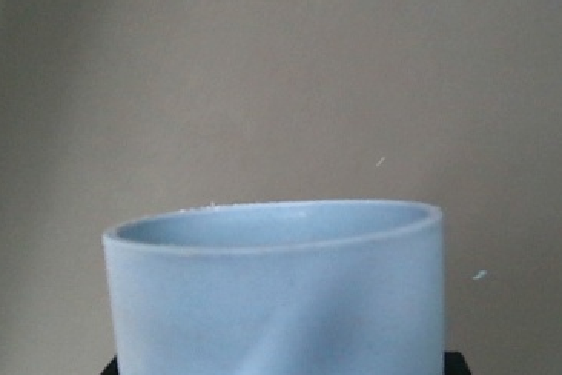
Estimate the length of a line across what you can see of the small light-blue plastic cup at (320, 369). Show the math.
Actual span ≈ 6.7 cm
Edges: (119, 369), (441, 369)
Apparent span = 441 − 119 = 322 px
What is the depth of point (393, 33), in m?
0.52
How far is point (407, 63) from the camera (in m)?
0.52
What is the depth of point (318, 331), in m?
0.10
